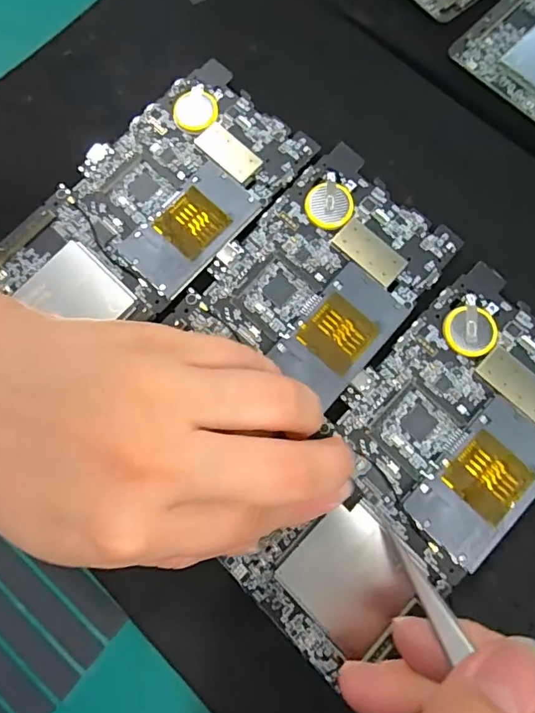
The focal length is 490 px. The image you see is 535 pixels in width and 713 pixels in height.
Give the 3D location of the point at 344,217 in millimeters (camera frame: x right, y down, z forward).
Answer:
(32, -59, 202)

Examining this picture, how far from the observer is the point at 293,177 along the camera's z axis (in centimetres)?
20.9

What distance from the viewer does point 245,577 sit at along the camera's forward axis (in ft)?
0.64

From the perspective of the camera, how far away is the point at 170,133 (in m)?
0.21

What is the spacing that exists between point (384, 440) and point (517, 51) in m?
0.20

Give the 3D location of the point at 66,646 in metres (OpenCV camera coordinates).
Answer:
(-0.076, 0.108, 0.198)

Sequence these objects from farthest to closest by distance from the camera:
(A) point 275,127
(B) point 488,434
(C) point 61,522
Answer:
(A) point 275,127 → (B) point 488,434 → (C) point 61,522

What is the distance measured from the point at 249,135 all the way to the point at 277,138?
0.01m

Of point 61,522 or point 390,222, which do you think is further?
point 390,222

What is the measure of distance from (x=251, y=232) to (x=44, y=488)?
0.12m

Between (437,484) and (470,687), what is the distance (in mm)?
70

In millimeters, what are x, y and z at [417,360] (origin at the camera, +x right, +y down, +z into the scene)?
(60, 1, 200)

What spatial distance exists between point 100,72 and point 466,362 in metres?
0.22

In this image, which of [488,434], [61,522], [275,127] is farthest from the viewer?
[275,127]

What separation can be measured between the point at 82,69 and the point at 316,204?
0.14 meters

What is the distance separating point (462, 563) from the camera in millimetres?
188

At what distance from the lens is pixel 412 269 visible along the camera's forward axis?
204 millimetres

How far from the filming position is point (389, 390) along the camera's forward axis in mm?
200

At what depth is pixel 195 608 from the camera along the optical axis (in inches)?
7.74

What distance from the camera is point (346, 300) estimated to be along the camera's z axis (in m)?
0.20

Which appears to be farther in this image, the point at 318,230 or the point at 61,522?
the point at 318,230

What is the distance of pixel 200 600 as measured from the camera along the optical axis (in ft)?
0.65

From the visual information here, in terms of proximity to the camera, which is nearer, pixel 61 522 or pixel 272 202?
pixel 61 522
